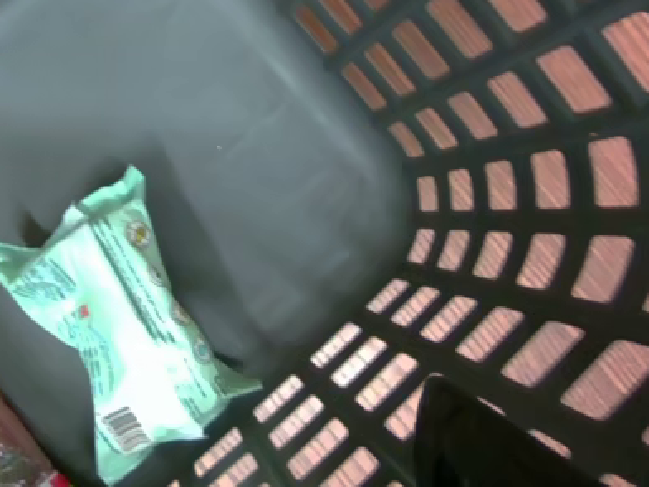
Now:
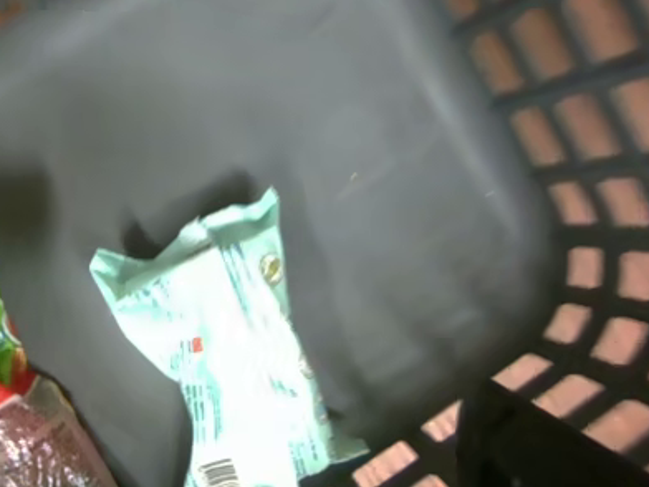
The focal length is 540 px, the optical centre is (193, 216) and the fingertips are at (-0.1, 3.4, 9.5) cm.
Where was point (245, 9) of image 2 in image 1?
[99, 15]
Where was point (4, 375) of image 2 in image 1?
out of view
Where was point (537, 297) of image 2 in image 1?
[400, 229]
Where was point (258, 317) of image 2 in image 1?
[131, 278]
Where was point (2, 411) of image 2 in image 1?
out of view
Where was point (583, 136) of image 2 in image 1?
[389, 80]
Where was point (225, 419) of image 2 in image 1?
[117, 372]
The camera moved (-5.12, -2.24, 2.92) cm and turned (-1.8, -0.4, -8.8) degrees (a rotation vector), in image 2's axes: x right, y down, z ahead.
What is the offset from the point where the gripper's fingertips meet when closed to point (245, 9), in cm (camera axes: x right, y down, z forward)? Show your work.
In image 1: (99, 15)
Lens distortion: small
Corrected for the turn = (99, 15) rotated by (1.8, 0.4, 8.8) degrees = (135, -16)
Parallax in x = 135 - 245 = -110 px
Pixels from centre = 135 - 193 = -58 px
Depth = (focal length * move right - pixels from centre * move ahead) / parallax = (540 * (-5.12) - (-58) * 2.92) / (-110) = (-2764.8 - (-169.36)) / (-110) = -2595.44 / (-110) = 23.6 cm
Right of the camera = (x - centre x) * depth / focal length = (245 - 193) * 23.6 / 540 = 2.3 cm
Down from the camera = (y - centre y) * depth / focal length = (9 - 216) * 23.6 / 540 = -9.0 cm
From the fingertips = (right, down, depth) - fingertips = (2.3, -9.0, 23.6) - (-0.1, 3.4, 9.5) = (2.4, -12.4, 14.1) cm
Between the fingers? no
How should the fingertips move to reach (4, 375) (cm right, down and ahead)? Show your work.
In image 1: out of view, so can't triangulate
Depth ~ 21.3 cm
Right of the camera = (x - centre x) * depth / focal length = (4 - 193) * 21.3 / 540 = -7.5 cm
Down from the camera = (y - centre y) * depth / focal length = (375 - 216) * 21.3 / 540 = 6.3 cm
From the fingertips = (right, down, depth) - fingertips = (-7.5, 6.3, 21.3) - (-0.1, 3.4, 9.5) = (-7.4, 2.9, 11.8) cm
Between the fingers? no
